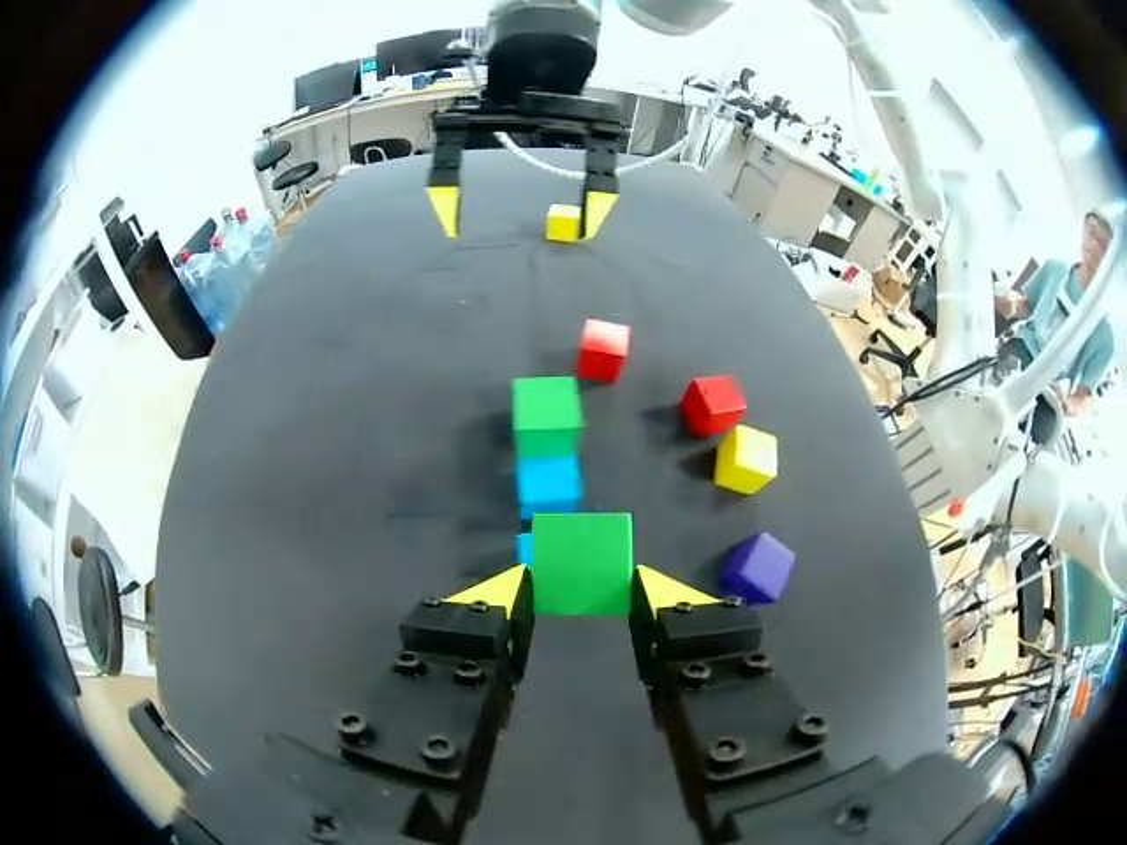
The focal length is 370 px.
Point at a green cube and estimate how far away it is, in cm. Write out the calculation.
Pixel: (585, 550)
Edge pixels: (536, 564), (633, 564)
Size in pixels = 633 - 536 = 97 px
Actual size ≈ 2.8 cm
Distance = focal length * actual size / size in pixels = 370 * 2.8 / 97 = 10.7 cm
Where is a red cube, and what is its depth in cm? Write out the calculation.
Pixel: (714, 404)
Edge pixels: (714, 375), (714, 433)
Size in pixels = 433 - 375 = 58 px
Actual size ≈ 3.9 cm
Distance = focal length * actual size / size in pixels = 370 * 3.9 / 58 = 24.9 cm
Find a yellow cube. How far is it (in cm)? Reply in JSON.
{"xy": [749, 449], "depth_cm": 21.4}
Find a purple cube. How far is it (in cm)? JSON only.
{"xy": [758, 567], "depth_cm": 17.6}
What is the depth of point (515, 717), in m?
0.148
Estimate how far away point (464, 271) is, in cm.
31.3
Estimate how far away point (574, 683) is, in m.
0.162
